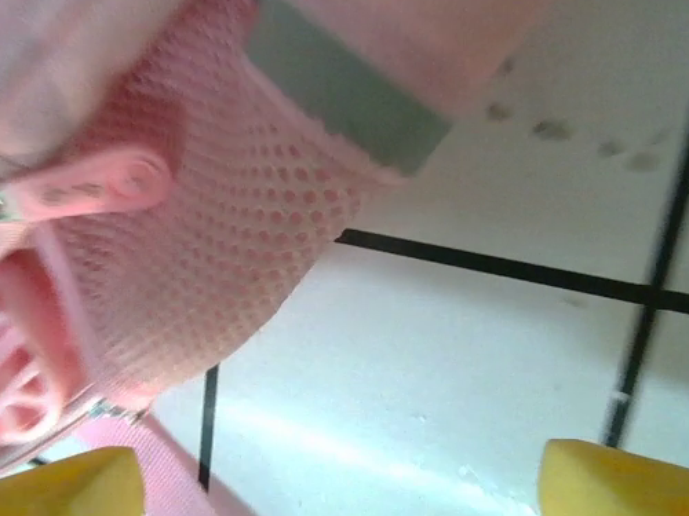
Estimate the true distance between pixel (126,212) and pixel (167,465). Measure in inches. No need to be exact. 4 inches.
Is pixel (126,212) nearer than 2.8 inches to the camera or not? Nope.
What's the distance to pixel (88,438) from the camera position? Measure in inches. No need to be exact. 7 inches.
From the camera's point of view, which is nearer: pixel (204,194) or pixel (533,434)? Pixel (204,194).
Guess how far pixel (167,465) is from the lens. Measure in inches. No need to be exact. 6 inches.
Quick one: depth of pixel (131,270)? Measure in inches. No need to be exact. 4 inches.
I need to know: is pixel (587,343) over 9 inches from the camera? Nope.
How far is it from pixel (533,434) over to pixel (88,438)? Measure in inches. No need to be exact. 5 inches.
